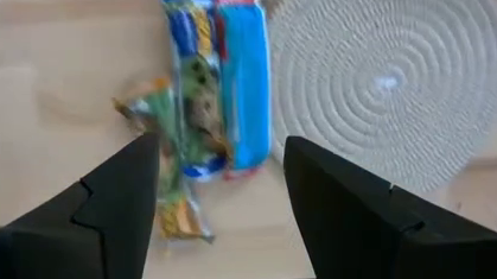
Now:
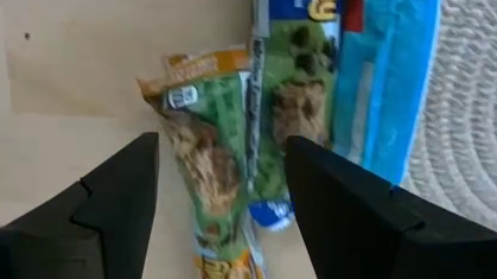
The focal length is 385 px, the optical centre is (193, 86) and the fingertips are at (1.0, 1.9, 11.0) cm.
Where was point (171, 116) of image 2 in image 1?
[131, 117]
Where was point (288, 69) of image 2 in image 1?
[194, 84]
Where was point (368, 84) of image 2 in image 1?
[235, 88]
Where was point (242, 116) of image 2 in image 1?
[172, 113]
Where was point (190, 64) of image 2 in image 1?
[140, 87]
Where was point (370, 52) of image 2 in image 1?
[233, 71]
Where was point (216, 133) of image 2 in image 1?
[158, 124]
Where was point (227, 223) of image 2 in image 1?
[170, 179]
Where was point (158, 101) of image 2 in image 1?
[123, 109]
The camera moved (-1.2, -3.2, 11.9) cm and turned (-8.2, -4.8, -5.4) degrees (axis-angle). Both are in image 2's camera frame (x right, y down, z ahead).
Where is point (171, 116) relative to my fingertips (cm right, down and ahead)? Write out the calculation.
Match in image 1: (131, 117)
Lens distortion: small
With the camera's turn undone = (131, 117) rotated by (8.2, 4.8, 5.4) degrees = (164, 57)
Disparity in y = 57 - 116 = -59 px
Pixels from centre = 57 - 86 = -29 px
Depth = (focal length * move down - pixels from centre * move ahead) / disparity = (385 * (-3.2) - (-29) * 11.9) / (-59) = (-1232 - (-345.1)) / (-59) = -886.9 / (-59) = 15.0 cm
Right of the camera = (x - centre x) * depth / focal length = (171 - 193) * 15.0 / 385 = -0.9 cm
Down from the camera = (y - centre y) * depth / focal length = (116 - 86) * 15.0 / 385 = 1.2 cm
Offset = (right, down, depth) - fingertips = (-0.9, 1.2, 15.0) - (1.0, 1.9, 11.0) = (-1.9, -0.7, 4.0) cm
Between the fingers? no
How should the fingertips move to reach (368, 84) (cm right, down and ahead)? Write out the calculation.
Match in image 1: (235, 88)
Lens distortion: small
With the camera's turn undone = (235, 88) rotated by (8.2, 4.8, 5.4) degrees = (271, 38)
Disparity in x = 271 - 368 = -97 px
Pixels from centre = 271 - 193 = 78 px
Depth = (focal length * move right - pixels from centre * move ahead) / disparity = (385 * (-1.2) - 78 * 11.9) / (-97) = (-462 - 928.2) / (-97) = -1390.2 / (-97) = 14.3 cm
Right of the camera = (x - centre x) * depth / focal length = (368 - 193) * 14.3 / 385 = 6.5 cm
Down from the camera = (y - centre y) * depth / focal length = (84 - 86) * 14.3 / 385 = -0.1 cm
Offset = (right, down, depth) - fingertips = (6.5, -0.1, 14.3) - (1.0, 1.9, 11.0) = (5.5, -2.0, 3.3) cm
Between the fingers? no
